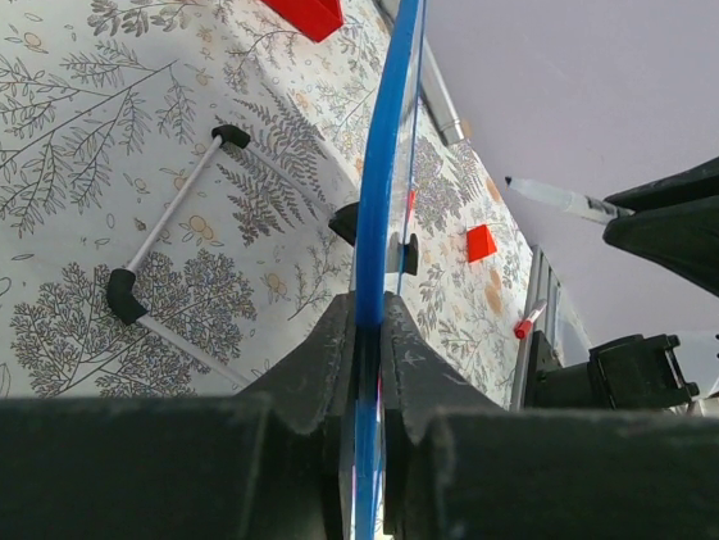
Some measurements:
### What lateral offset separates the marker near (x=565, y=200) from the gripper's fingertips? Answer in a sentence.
The lateral move that lines the hand up with the marker near (x=565, y=200) is 0.090 metres to the right.

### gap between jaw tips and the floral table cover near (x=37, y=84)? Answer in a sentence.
The gap between the jaw tips and the floral table cover near (x=37, y=84) is about 0.209 metres.

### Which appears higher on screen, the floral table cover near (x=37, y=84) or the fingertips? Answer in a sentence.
The floral table cover near (x=37, y=84) is higher in the image.

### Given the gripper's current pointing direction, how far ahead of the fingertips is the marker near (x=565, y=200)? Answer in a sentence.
To be level with the marker near (x=565, y=200), the gripper must still advance 0.093 metres.

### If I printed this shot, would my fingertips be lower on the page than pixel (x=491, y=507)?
No.

